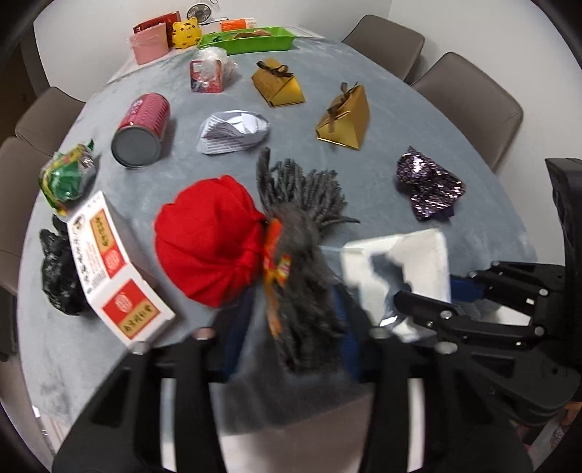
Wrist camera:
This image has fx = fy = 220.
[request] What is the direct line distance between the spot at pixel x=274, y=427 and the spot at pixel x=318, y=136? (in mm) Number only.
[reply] 287
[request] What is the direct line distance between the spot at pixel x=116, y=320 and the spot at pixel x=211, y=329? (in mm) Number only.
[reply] 93
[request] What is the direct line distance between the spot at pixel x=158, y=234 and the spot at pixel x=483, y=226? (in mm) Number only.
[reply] 335
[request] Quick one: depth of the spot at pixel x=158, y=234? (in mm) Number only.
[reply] 119
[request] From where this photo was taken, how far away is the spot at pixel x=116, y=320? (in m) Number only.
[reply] 0.107
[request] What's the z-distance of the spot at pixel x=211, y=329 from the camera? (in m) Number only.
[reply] 0.078
